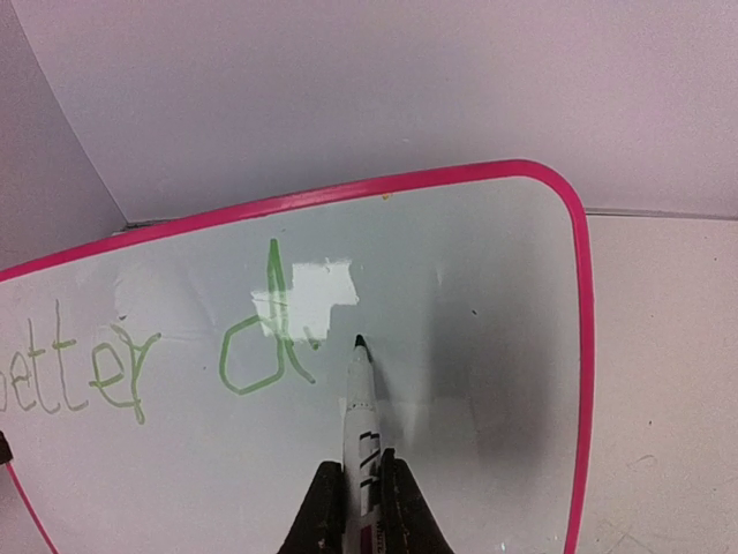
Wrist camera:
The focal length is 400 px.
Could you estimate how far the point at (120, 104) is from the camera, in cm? Approximately 54.8cm
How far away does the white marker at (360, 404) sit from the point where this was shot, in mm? Approximately 112mm
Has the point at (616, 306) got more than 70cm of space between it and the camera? No
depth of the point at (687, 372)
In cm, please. Approximately 27.5cm
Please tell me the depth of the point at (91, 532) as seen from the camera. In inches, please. Approximately 7.2in
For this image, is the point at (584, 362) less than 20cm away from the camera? Yes
